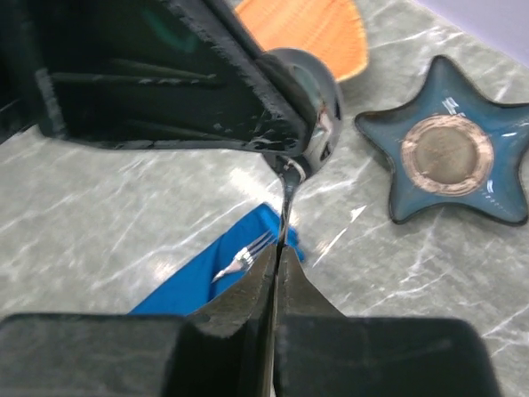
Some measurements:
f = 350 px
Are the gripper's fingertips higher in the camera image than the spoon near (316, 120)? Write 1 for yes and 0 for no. 0.
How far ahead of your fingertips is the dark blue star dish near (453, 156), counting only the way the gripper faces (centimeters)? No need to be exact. 25 cm.
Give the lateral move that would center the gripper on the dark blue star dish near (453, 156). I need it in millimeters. 202 mm right.
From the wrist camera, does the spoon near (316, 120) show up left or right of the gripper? Right.
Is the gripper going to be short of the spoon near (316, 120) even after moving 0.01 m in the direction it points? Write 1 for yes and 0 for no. 1
